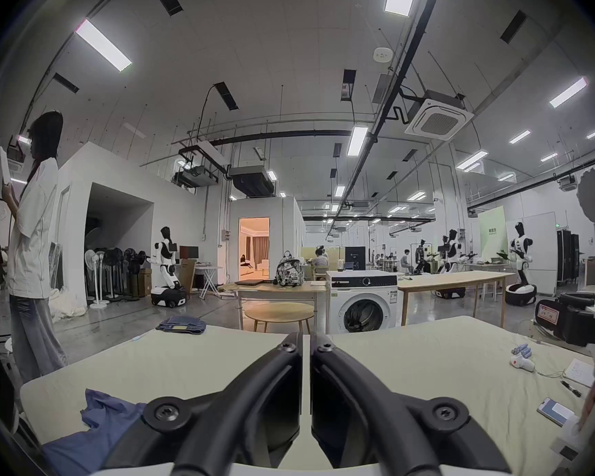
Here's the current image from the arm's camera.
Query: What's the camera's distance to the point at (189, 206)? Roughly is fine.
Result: approximately 562 cm
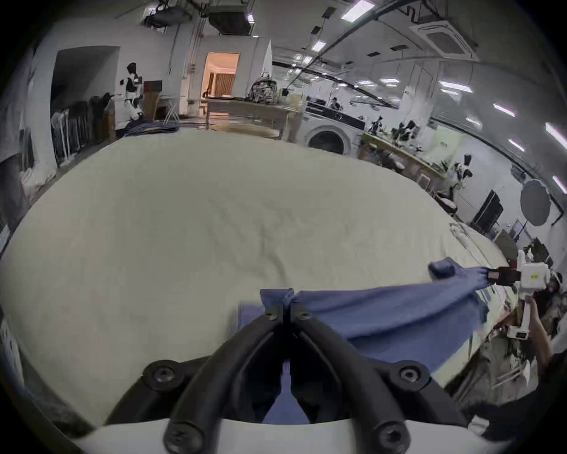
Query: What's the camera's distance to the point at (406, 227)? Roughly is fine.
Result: approximately 48 cm
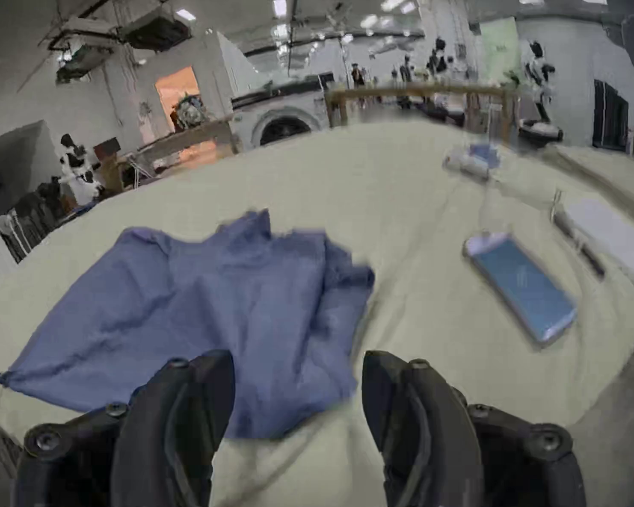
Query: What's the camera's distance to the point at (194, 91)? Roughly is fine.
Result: approximately 473 cm
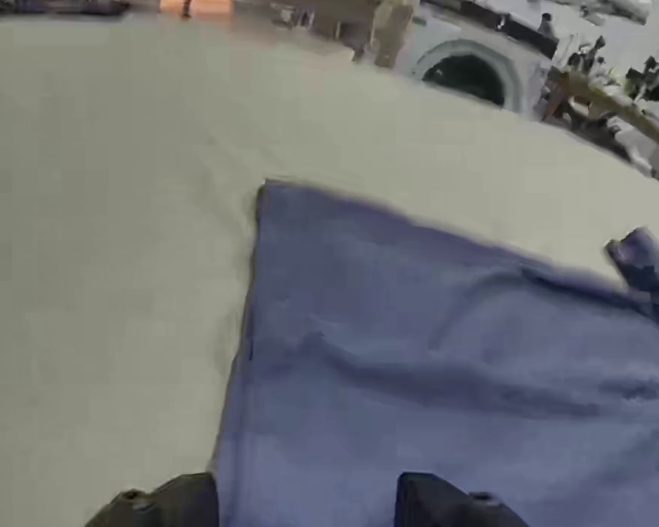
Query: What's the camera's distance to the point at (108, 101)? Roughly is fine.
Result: approximately 40 cm
